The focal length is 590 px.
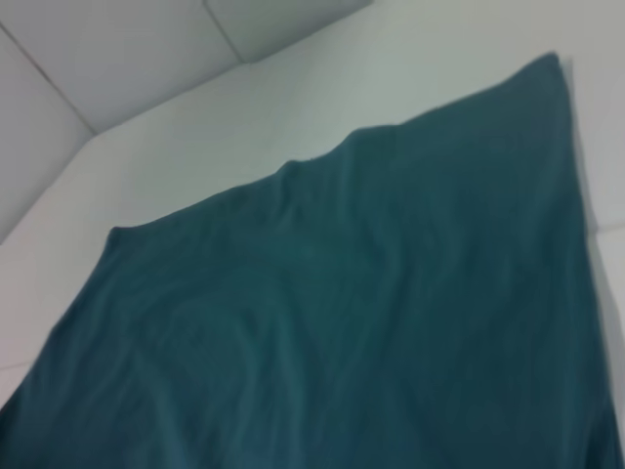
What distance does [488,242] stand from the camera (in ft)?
1.259

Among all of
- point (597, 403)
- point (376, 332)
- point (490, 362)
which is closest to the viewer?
point (597, 403)

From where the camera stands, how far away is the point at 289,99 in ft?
2.522

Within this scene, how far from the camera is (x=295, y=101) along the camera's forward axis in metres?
0.752

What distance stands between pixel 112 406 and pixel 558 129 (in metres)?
0.398

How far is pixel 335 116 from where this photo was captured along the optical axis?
0.655 m

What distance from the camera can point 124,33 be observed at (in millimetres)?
1014

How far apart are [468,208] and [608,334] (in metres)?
0.147

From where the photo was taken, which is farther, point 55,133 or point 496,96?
point 55,133

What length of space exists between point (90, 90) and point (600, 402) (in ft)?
3.554

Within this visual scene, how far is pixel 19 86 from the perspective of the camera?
1.093 metres

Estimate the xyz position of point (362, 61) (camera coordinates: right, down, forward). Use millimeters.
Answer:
(55, -215, 729)

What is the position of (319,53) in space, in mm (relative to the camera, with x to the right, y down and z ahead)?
(2, -257, 835)

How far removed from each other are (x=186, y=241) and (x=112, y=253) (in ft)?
0.405

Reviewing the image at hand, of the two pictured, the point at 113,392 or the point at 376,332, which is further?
the point at 113,392

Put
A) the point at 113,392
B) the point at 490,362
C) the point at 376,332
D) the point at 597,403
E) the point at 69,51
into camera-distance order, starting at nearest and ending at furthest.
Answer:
1. the point at 597,403
2. the point at 490,362
3. the point at 376,332
4. the point at 113,392
5. the point at 69,51

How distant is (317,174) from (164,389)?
0.245 meters

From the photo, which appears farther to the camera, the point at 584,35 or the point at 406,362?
the point at 584,35

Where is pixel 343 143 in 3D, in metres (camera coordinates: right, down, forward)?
(0.025, -0.093, 0.588)

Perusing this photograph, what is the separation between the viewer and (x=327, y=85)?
0.733 metres

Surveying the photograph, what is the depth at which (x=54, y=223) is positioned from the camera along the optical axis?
0.919 metres

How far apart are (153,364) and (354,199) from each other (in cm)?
21.5

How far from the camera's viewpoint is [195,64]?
1019 mm
